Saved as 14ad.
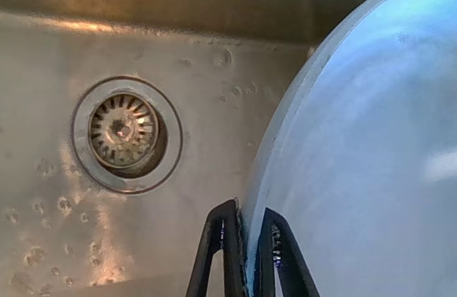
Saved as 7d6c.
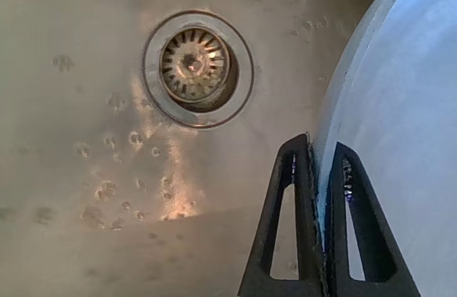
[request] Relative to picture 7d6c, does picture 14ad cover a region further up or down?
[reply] up
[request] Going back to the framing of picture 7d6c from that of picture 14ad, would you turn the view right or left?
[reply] left
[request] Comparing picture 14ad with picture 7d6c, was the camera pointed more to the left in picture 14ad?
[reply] no
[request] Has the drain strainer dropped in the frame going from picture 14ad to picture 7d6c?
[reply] no
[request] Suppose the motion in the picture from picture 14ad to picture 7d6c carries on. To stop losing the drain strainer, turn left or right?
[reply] right
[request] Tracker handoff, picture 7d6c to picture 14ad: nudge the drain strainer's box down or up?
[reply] down
